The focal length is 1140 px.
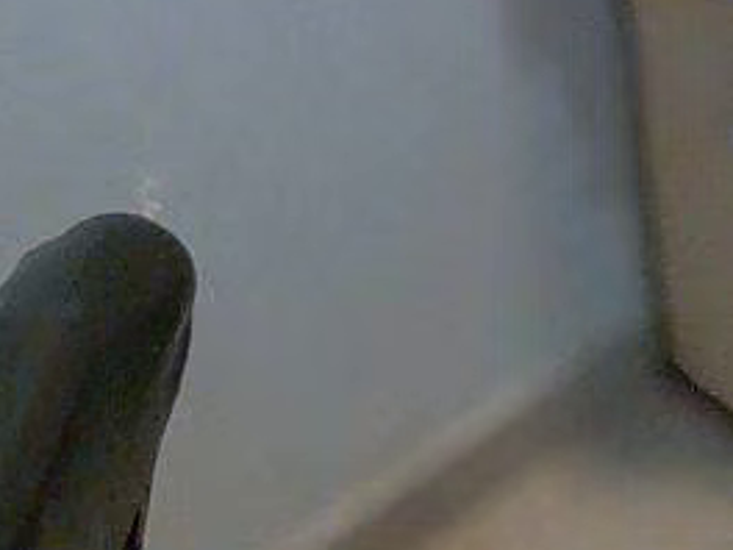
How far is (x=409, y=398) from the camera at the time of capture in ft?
2.943

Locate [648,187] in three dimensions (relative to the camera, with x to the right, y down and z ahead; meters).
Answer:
(0.216, -0.067, 0.860)

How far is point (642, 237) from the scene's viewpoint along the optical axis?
917 mm

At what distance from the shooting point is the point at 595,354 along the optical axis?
0.977 m

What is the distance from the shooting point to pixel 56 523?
0.069 metres

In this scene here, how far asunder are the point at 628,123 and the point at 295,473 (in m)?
0.370

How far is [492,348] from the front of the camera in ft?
3.009

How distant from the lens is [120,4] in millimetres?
631

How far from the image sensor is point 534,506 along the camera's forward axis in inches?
38.24

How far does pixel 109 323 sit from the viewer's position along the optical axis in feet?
0.275

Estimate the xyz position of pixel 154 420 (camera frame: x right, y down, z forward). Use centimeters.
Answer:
(-1.7, 1.2, 9.4)

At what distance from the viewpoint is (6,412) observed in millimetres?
72

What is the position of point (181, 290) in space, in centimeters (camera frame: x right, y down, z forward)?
(-1.6, 0.1, 10.0)
